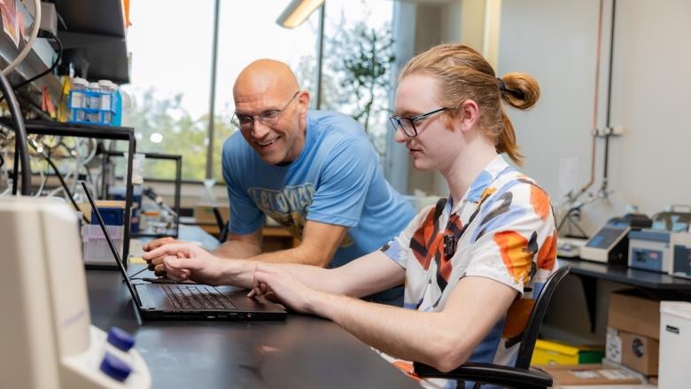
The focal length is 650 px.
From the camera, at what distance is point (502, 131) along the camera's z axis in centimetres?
141

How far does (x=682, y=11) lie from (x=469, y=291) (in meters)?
3.02

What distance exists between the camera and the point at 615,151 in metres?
3.88

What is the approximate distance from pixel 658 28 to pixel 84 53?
2.96 meters

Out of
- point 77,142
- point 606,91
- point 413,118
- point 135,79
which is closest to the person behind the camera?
point 413,118

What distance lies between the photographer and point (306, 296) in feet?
3.93

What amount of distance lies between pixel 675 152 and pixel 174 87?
4073 millimetres

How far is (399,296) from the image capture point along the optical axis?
197cm

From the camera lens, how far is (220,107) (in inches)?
231

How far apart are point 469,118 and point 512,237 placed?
30 centimetres

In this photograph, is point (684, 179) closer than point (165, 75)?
Yes

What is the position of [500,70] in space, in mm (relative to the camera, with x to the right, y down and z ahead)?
(1218, -971, 5109)

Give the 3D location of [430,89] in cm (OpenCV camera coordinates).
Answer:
(17, -21, 134)

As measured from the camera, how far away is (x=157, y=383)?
2.19 feet

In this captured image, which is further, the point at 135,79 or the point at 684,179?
the point at 135,79

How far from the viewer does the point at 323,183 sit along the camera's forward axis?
190 centimetres

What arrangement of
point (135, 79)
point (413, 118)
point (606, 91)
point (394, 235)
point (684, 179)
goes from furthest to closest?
point (135, 79) → point (606, 91) → point (684, 179) → point (394, 235) → point (413, 118)

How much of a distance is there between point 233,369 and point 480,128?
0.81 meters

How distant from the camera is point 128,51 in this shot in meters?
2.62

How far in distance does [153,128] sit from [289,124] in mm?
4147

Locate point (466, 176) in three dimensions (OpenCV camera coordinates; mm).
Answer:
(251, -37, 1354)

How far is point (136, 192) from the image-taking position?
11.1 feet

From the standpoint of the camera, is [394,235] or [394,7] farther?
[394,7]
